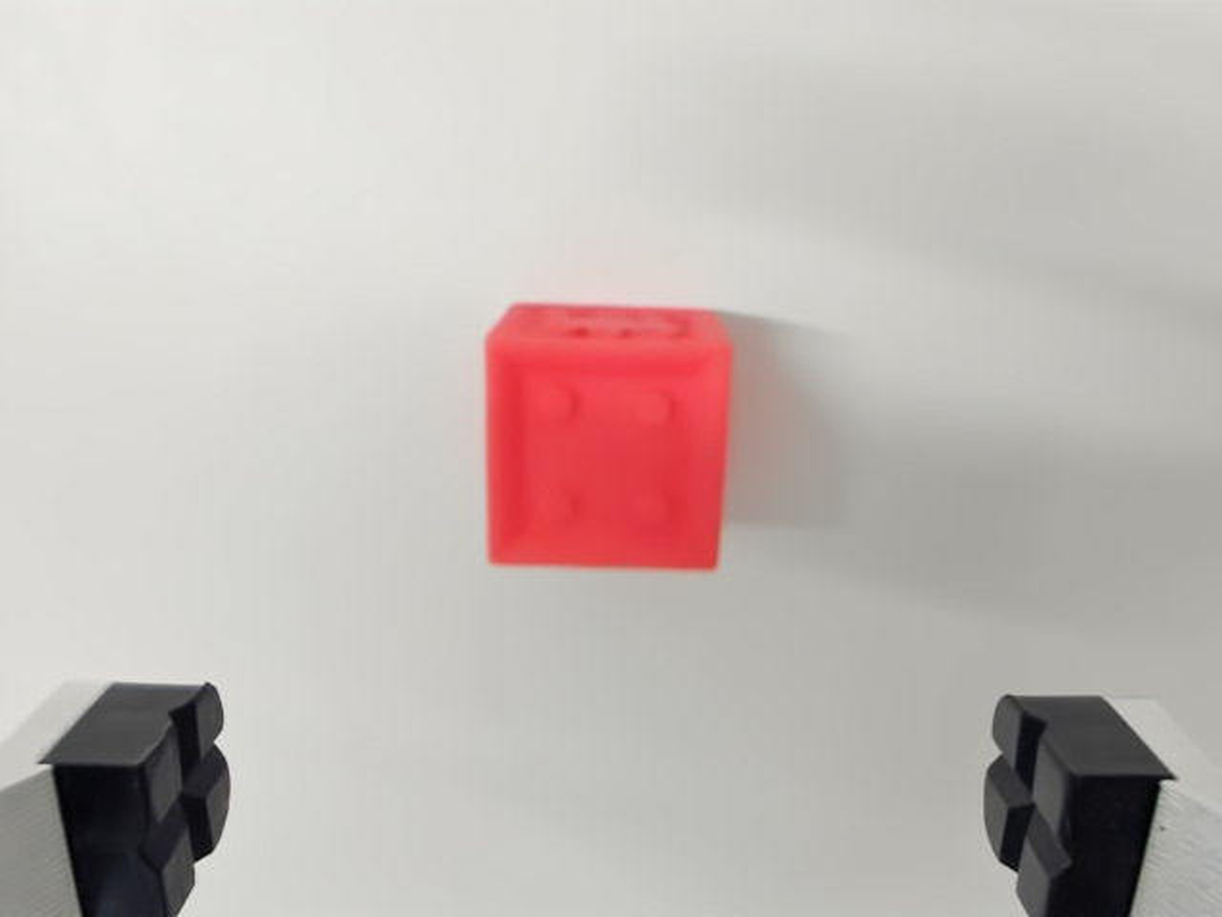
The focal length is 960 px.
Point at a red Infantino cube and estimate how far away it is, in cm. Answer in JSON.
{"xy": [608, 400], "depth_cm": 21.2}
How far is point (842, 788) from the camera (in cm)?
29.6
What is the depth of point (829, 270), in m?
0.25
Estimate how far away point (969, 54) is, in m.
0.24
